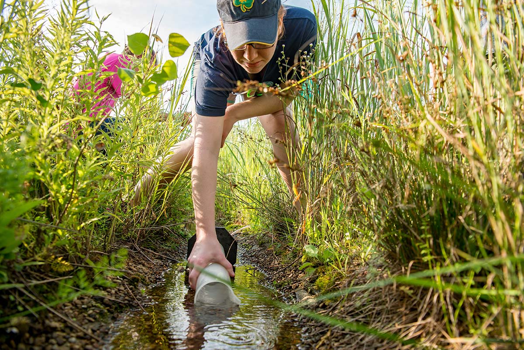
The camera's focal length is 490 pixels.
Q1. What is the true length of the sunglasses, not its size in pixels? [metres] Answer in JSON.
A1. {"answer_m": 0.13}

Q2. Next, the distance between the navy blue t-shirt at <232, 72> and the twig at <60, 315>. [metres] Answer in JSON.
A2. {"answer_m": 0.96}

Q3. Between the navy blue t-shirt and the twig at <60, 315>, which is nearer the lens? Answer in JSON.
A3. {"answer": "twig"}

